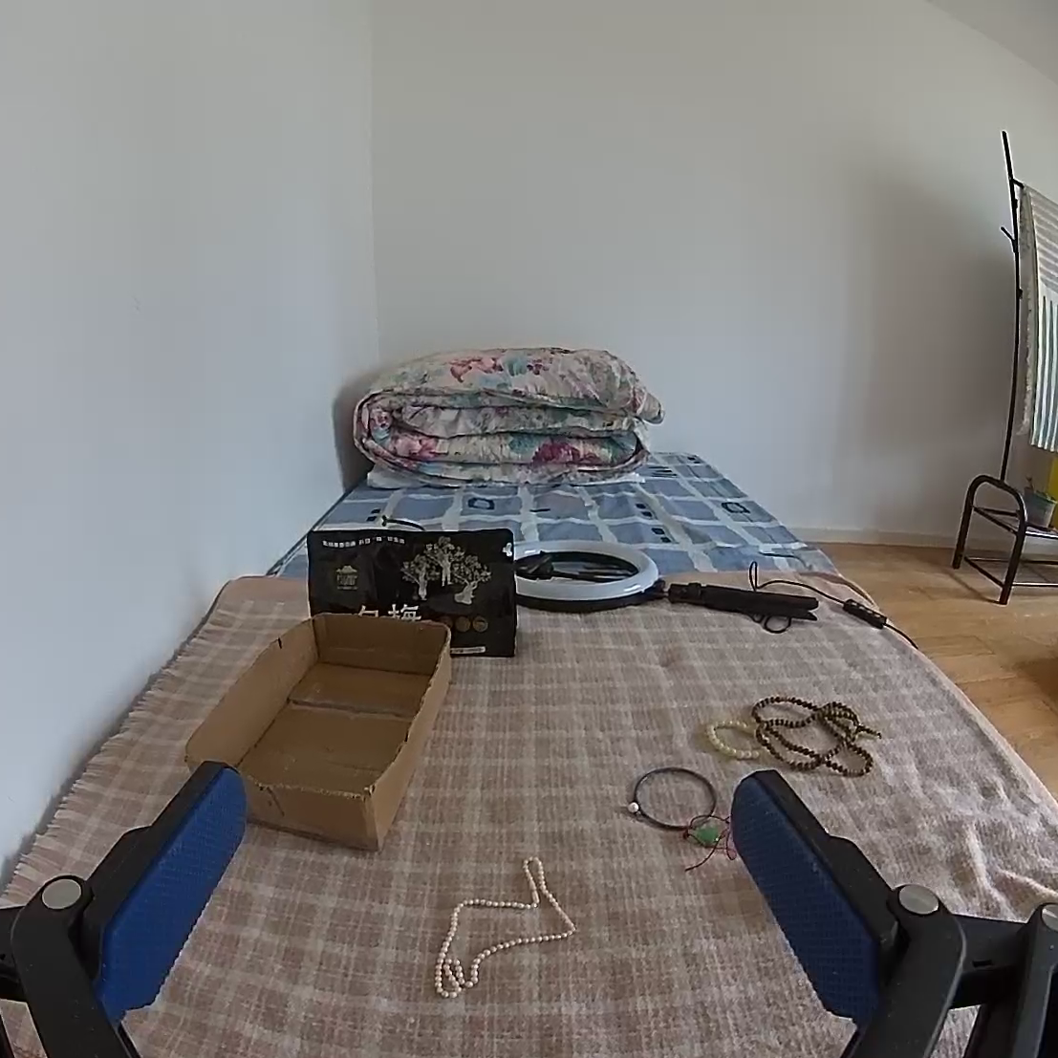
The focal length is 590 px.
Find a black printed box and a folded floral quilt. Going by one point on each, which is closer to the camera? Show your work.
Black printed box: at (412, 591), depth ≈ 66.0 cm
Folded floral quilt: at (506, 407), depth ≈ 136.4 cm
Compare the depths: 66.0 < 136.4
Closer to the camera: black printed box
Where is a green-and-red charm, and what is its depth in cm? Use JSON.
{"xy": [706, 837], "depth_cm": 41.1}
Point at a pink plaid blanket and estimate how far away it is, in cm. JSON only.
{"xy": [529, 1052], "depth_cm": 26.6}
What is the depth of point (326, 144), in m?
1.06
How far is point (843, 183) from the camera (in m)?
1.38
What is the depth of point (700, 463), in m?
1.68
